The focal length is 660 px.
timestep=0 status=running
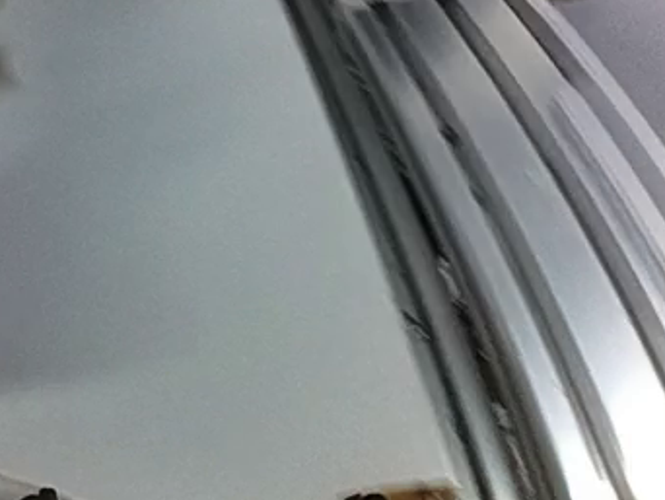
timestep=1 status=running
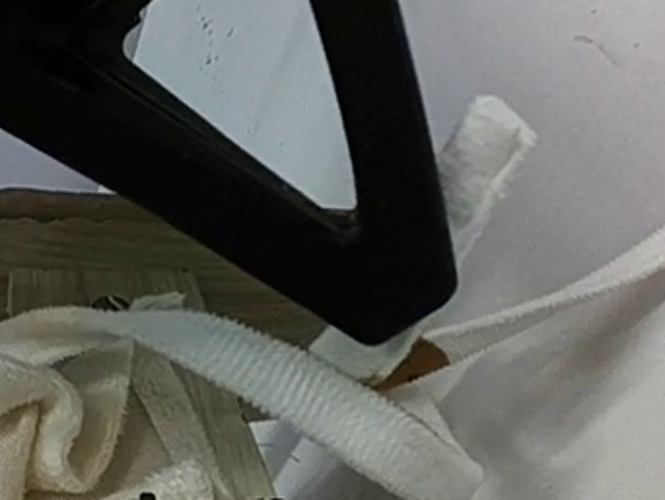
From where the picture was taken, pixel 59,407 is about 10 centimetres away.
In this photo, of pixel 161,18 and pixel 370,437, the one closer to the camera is pixel 370,437.
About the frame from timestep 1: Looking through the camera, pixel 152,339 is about 11 centimetres away.
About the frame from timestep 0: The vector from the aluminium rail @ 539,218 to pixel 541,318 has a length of 4 centimetres.
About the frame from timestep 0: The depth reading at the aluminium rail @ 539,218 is 22 centimetres.
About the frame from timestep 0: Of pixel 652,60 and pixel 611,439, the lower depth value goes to pixel 611,439.
